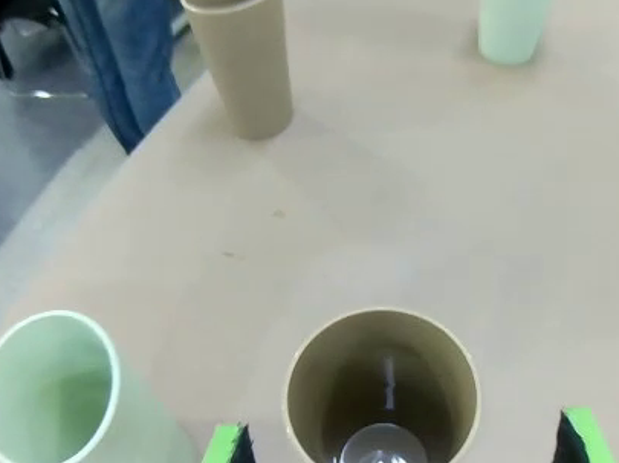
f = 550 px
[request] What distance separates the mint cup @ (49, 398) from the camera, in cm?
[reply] 30.3 cm.
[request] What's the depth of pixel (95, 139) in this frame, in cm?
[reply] 195.1 cm.
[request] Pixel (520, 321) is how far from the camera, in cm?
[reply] 40.8 cm.
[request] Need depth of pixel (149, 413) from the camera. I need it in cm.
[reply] 28.7 cm.
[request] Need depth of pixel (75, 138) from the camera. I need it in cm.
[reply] 198.0 cm.
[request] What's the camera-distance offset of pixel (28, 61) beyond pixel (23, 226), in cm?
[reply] 62.1 cm.
